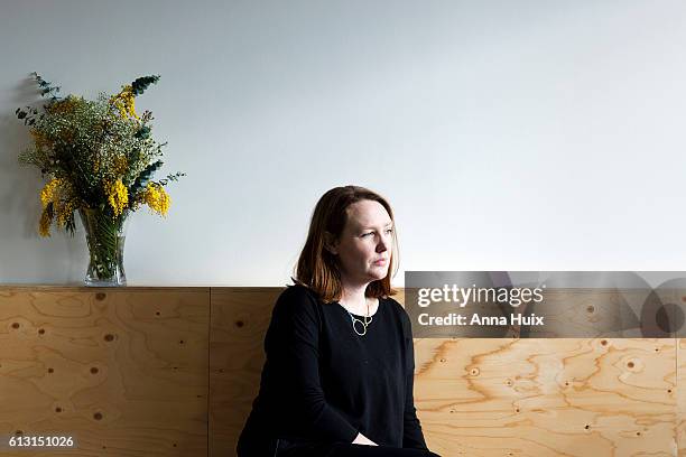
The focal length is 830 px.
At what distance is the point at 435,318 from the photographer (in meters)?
2.43

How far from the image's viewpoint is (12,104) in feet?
8.77

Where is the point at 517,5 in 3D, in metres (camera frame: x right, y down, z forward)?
(0.57, -0.73, 2.71)

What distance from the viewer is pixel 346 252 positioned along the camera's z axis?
2.12m

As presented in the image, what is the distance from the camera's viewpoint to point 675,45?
2697 mm

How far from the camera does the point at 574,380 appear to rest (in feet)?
7.82

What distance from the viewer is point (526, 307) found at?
2.43m

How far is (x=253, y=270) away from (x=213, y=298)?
291 millimetres

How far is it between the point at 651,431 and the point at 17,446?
5.93 feet

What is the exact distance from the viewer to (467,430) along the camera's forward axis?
2.39m

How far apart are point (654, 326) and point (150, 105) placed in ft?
5.52

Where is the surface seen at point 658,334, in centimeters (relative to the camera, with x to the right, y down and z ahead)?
(91, 31, 242)

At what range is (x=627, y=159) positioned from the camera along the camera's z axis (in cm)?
269

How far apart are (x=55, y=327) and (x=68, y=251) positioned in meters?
0.35

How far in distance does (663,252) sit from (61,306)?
1856mm

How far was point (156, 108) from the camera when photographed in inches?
105

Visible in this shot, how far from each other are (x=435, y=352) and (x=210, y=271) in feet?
2.54

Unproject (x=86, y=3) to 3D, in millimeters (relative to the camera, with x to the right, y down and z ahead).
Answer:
(-828, -727, 2699)
